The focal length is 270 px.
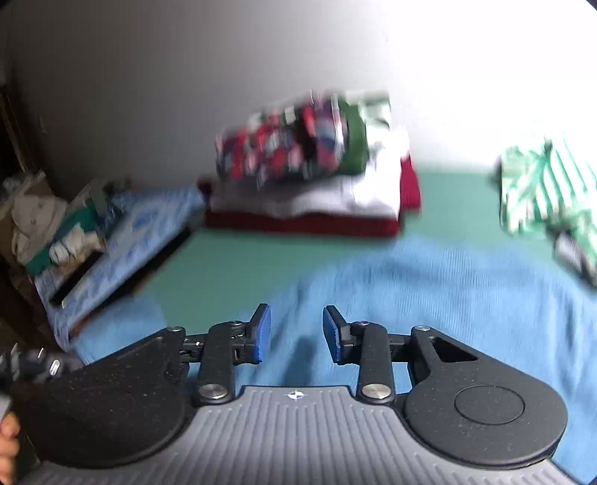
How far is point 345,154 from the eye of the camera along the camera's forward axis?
279 mm

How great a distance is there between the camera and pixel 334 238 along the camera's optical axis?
0.328 m

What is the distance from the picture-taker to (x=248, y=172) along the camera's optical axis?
0.324 metres

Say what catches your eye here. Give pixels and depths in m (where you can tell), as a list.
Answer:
- green striped garment (541, 186)
- blue sweater (429, 299): 0.218 m
- green table (232, 257): 0.349 m

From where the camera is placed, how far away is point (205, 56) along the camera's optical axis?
1.519 ft

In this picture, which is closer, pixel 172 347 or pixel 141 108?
pixel 172 347

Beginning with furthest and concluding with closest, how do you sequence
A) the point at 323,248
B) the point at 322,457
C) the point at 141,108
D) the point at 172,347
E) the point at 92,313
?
the point at 141,108, the point at 92,313, the point at 323,248, the point at 172,347, the point at 322,457

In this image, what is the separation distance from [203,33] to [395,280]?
57.3cm

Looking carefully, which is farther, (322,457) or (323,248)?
(323,248)

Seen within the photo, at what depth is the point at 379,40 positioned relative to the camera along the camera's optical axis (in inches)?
12.99

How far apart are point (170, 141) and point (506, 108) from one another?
756mm

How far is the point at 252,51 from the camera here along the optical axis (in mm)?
424

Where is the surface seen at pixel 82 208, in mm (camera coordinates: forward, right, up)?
(737, -737, 110)

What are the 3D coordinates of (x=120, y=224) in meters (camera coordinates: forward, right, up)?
(0.594, -0.444, 0.041)

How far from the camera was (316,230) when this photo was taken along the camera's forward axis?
1.079 feet

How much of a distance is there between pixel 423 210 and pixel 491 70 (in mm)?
255

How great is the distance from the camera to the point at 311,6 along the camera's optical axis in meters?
0.332

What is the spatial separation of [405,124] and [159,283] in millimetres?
446
